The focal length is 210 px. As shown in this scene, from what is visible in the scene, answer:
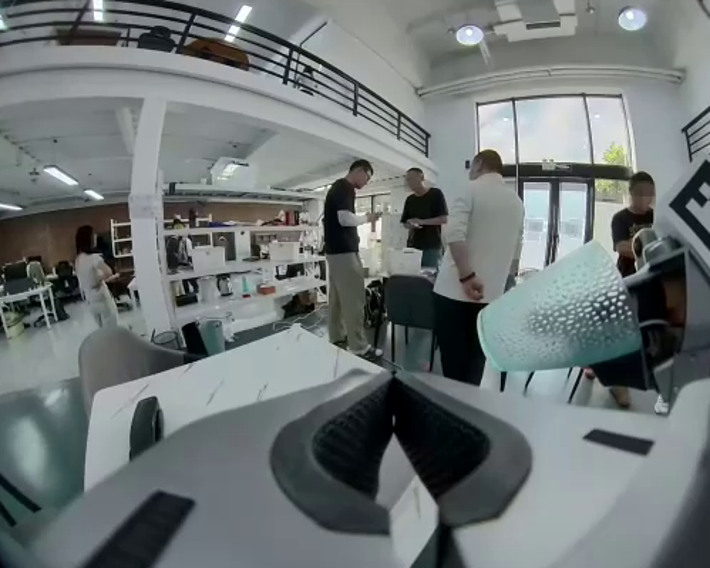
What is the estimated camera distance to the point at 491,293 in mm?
979

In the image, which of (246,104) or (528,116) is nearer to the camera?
(246,104)

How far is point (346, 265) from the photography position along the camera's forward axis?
1.79m

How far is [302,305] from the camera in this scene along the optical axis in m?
3.01

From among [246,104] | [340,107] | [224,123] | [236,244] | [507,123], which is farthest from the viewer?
[236,244]

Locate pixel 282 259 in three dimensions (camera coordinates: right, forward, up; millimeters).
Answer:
(-903, 2627, 290)

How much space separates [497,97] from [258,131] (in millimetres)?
5238

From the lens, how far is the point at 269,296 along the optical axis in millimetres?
2550

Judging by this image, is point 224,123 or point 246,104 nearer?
point 246,104

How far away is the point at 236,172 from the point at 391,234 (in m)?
4.12

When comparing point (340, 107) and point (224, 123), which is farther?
point (340, 107)

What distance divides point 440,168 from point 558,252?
3463mm

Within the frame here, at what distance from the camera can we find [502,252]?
92.4 centimetres

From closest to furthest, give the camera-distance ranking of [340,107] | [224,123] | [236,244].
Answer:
[224,123], [340,107], [236,244]

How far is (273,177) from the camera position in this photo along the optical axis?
4.93 meters

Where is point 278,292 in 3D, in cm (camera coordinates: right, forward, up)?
(-96.5, 267.5, -11.4)

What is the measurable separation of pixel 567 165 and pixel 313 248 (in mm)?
5378

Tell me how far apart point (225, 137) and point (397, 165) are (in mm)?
3027

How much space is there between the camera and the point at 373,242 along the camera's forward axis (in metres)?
6.51

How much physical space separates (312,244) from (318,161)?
7.236ft

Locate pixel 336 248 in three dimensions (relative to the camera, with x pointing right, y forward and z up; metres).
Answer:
(-0.157, 1.773, 0.294)

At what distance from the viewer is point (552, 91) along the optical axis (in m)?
2.38

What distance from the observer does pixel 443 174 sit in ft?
15.09
